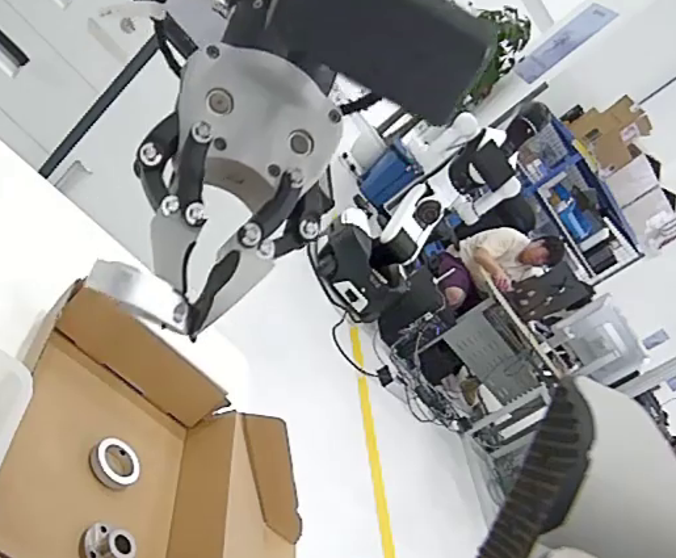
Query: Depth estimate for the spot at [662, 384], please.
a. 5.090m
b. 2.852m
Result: a
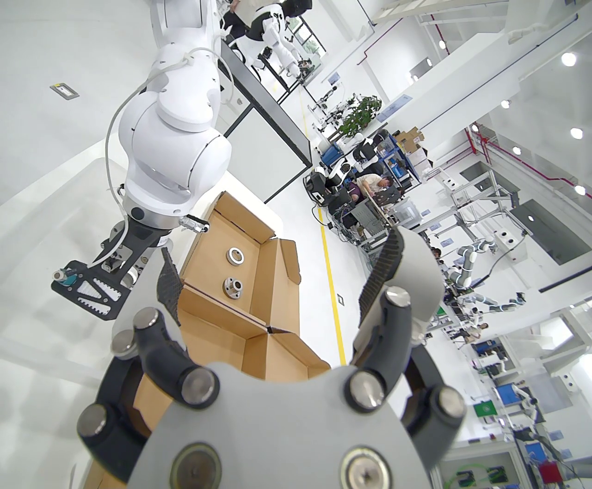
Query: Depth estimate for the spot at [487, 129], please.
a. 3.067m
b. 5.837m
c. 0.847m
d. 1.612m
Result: b
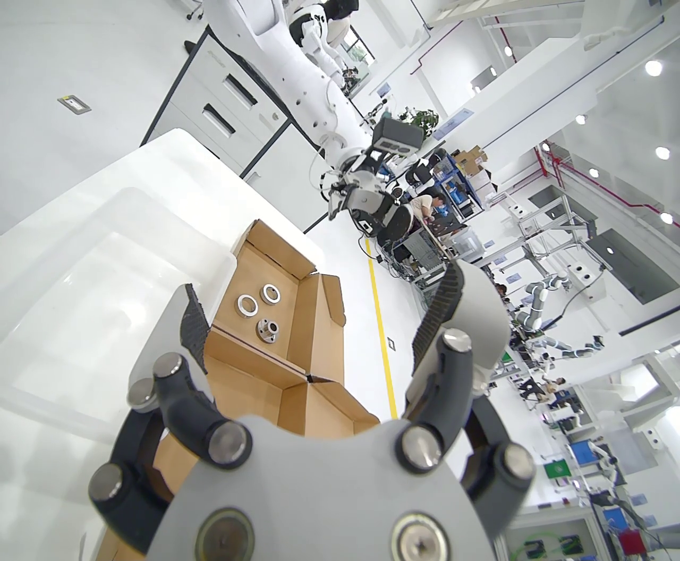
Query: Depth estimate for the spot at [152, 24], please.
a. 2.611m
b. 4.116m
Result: a
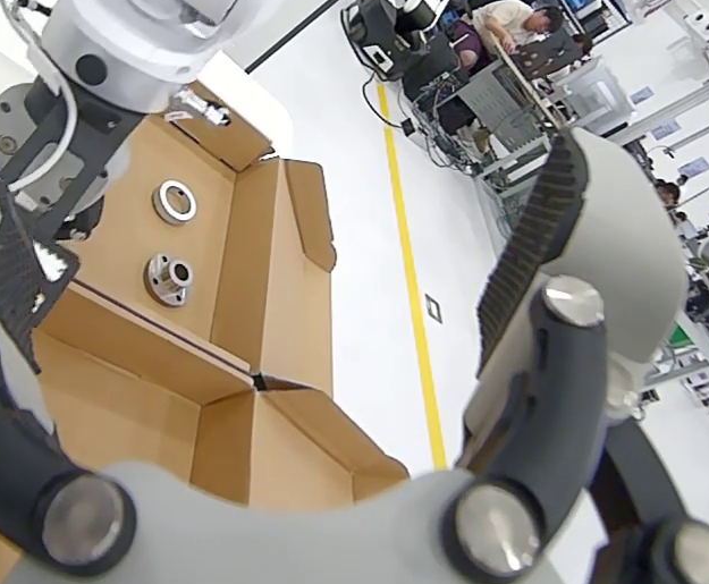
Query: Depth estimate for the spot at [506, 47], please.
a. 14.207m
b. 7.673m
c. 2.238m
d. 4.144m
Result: d
